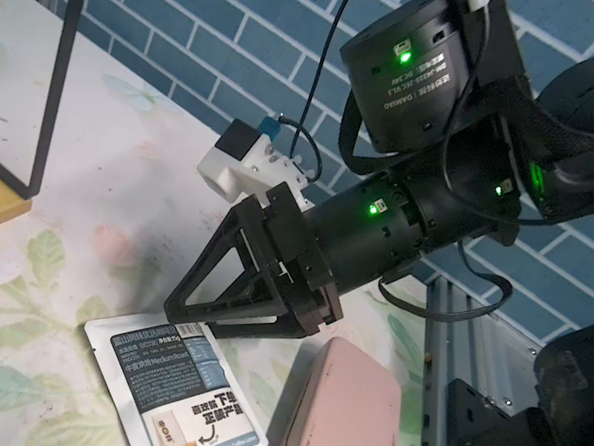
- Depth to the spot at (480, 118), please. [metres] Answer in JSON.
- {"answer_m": 0.271}
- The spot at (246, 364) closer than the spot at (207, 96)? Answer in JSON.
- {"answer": true}
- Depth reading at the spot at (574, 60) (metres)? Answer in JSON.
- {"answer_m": 0.566}
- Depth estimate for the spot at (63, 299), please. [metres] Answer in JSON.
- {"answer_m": 0.260}
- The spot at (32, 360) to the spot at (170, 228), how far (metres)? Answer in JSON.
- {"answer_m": 0.190}
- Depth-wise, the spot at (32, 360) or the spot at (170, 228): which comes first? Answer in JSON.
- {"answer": "spot at (32, 360)"}
